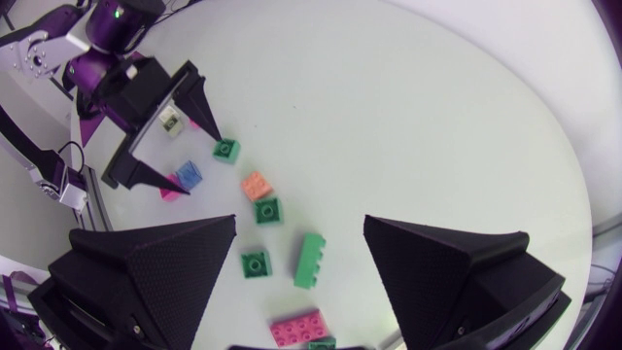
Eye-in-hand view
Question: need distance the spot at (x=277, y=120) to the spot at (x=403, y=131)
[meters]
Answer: Approximately 0.196 meters.

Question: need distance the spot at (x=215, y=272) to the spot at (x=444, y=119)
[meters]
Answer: Approximately 0.373 meters.

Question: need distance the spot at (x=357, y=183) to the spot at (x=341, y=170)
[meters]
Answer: Approximately 0.027 meters.

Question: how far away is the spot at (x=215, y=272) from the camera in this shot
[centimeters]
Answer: Approximately 8.7 centimeters.

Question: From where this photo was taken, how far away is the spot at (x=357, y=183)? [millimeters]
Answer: Approximately 286 millimeters.

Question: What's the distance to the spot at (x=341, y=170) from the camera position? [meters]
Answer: Approximately 0.296 meters.

